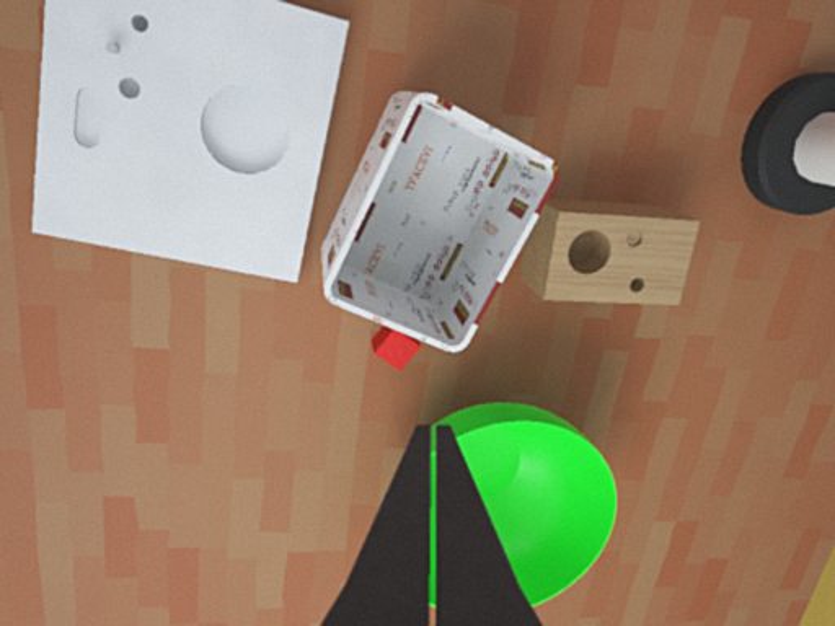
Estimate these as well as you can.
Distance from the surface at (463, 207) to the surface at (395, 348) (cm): 9.9
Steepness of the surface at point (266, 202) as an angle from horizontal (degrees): 0
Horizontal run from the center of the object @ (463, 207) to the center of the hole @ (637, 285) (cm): 13.7
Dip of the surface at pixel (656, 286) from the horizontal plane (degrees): 0
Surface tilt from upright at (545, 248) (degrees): 2
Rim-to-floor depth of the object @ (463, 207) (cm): 7.6
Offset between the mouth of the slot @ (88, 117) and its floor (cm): 0.4
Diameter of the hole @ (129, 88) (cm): 1.1
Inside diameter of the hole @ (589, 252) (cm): 2.7
